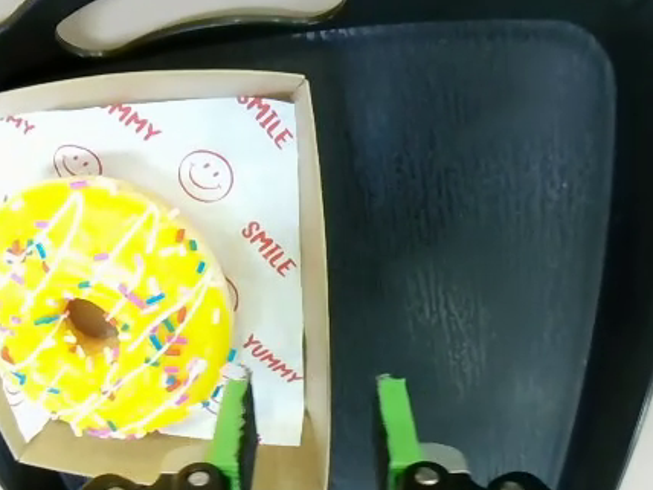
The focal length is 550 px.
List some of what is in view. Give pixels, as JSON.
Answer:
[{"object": "yellow sprinkled donut", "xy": [99, 321]}]

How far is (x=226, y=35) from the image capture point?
153 millimetres

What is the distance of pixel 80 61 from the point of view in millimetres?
155

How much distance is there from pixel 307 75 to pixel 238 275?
0.064m

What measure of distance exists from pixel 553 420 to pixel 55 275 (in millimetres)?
197

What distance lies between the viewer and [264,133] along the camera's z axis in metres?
0.152

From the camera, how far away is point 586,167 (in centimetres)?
16.5

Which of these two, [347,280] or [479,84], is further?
[347,280]

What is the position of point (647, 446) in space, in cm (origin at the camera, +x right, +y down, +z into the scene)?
(15.7, 9.6, 22.5)

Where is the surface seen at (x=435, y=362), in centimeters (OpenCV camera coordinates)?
(4.1, 4.3, 20.0)

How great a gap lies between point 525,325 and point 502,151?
66 millimetres

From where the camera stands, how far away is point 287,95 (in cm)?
14.9

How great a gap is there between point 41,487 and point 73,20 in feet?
0.742

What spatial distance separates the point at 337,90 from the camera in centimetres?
16.0

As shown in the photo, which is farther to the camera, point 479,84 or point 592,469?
point 592,469

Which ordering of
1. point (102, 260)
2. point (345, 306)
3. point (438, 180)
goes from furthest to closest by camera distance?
point (345, 306) → point (438, 180) → point (102, 260)

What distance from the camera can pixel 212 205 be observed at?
157 millimetres

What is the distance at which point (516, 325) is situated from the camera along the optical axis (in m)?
0.191
